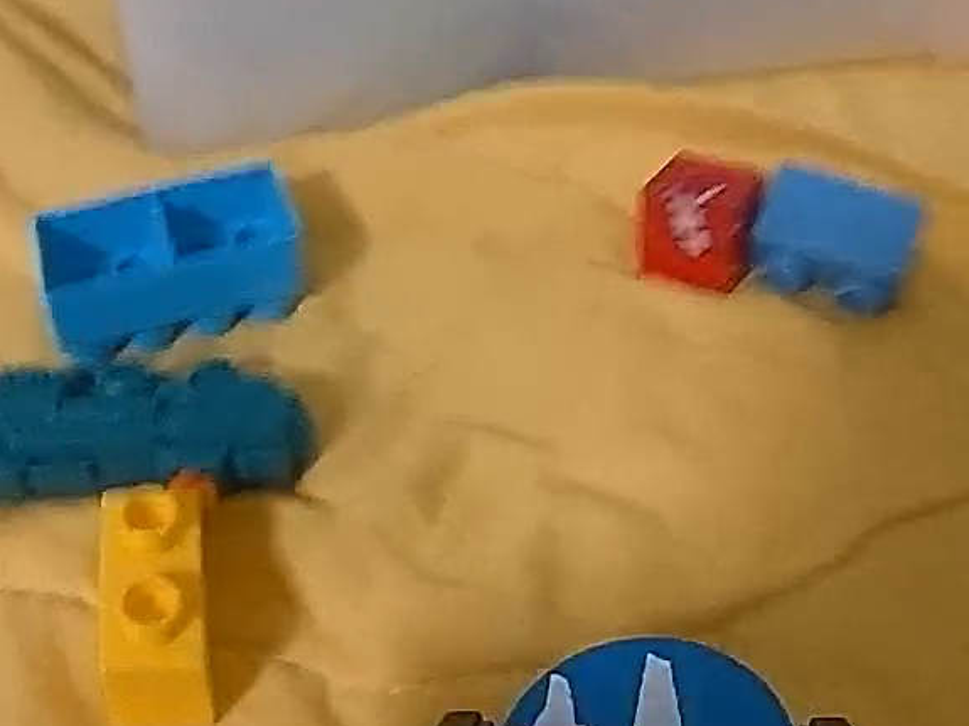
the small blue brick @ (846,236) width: 0.031 meters.
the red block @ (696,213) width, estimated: 0.022 meters.
